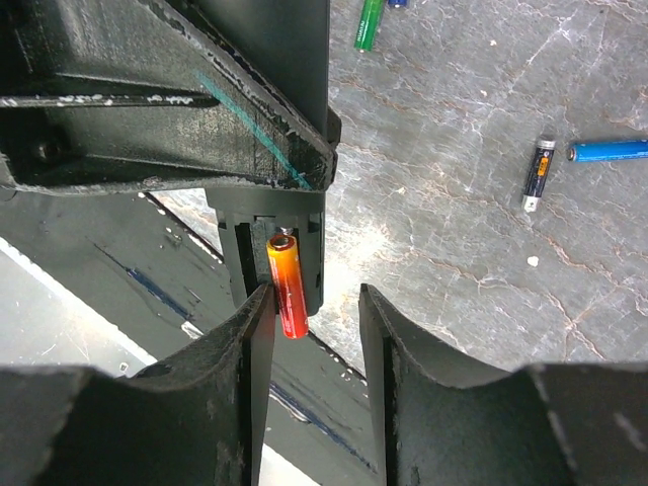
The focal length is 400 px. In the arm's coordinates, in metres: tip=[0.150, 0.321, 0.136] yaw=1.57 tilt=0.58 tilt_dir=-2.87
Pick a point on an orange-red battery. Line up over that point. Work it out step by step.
Orange-red battery: at (287, 286)
Where the gripper would land: (317, 289)
Error right in the picture ≈ -0.009 m
Error up in the picture ≈ 0.005 m
Picture right, in the arm's axes = (cos(yaw), sin(yaw)) = (cos(1.57), sin(1.57)) = (0.001, 1.000)
Picture up, in the arm's axes = (-sin(yaw), cos(yaw)) = (-1.000, 0.001)
Move = error right × picture right + error up × picture up = -0.009 × (0.001, 1.000) + 0.005 × (-1.000, 0.001) = (-0.005, -0.009) m
Target = tip + move = (0.150, 0.321) + (-0.005, -0.009) = (0.145, 0.312) m
Length of the move = √((-0.005)² + (-0.009)²) = 0.010 m
Lined up already (within 0.02 m)? 0.010 < 0.02, so yes
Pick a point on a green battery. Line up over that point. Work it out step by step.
Green battery: at (369, 24)
Where the gripper would land: (317, 289)
Error right in the picture ≈ 0.011 m
Error up in the picture ≈ 0.110 m
Picture right, in the arm's axes = (cos(yaw), sin(yaw)) = (cos(1.57), sin(1.57)) = (0.001, 1.000)
Picture up, in the arm's axes = (-sin(yaw), cos(yaw)) = (-1.000, 0.001)
Move = error right × picture right + error up × picture up = 0.011 × (0.001, 1.000) + 0.110 × (-1.000, 0.001) = (-0.110, 0.011) m
Target = tip + move = (0.150, 0.321) + (-0.110, 0.011) = (0.040, 0.332) m
Length of the move = √((-0.110)² + 0.011²) = 0.111 m
Lined up already (within 0.02 m)? 0.111 ≥ 0.02, so no
